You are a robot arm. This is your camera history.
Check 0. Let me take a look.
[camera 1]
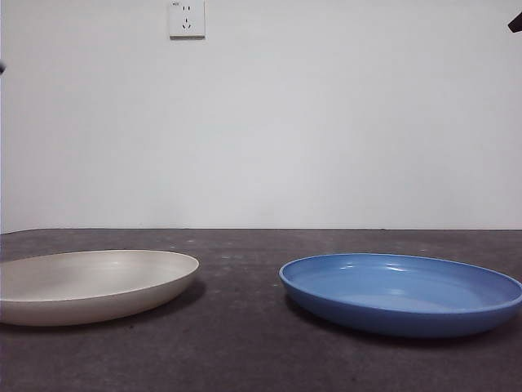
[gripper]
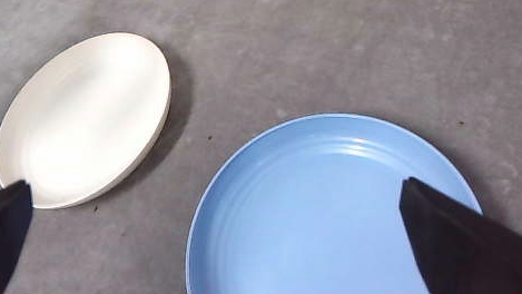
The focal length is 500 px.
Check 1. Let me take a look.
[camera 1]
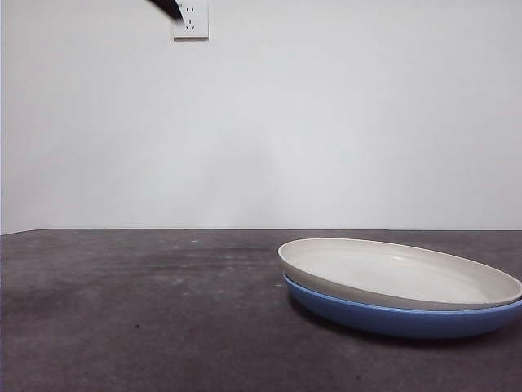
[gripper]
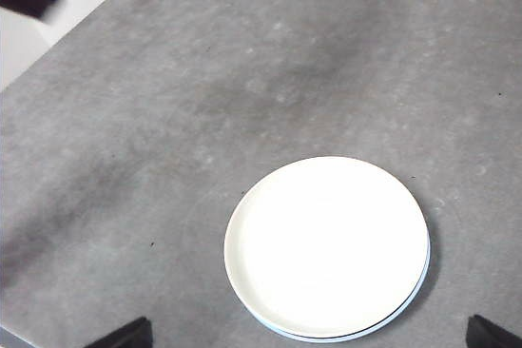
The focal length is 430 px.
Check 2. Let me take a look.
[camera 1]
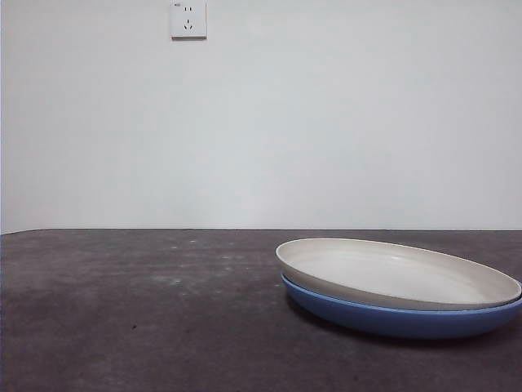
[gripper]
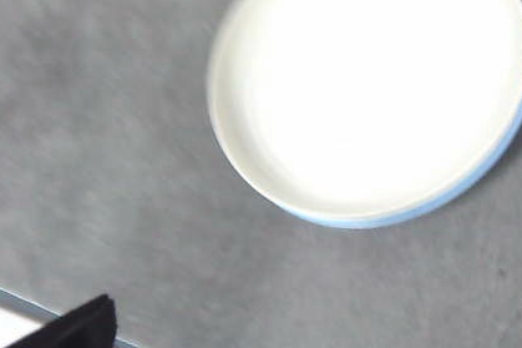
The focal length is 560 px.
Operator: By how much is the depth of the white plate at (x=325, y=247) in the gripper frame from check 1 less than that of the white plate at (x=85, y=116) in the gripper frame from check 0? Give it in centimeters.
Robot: 7.2 centimeters
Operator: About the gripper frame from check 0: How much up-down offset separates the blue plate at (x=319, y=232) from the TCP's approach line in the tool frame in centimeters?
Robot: 16.3 centimeters down
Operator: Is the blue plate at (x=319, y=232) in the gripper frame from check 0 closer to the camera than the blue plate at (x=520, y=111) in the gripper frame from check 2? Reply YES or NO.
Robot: NO
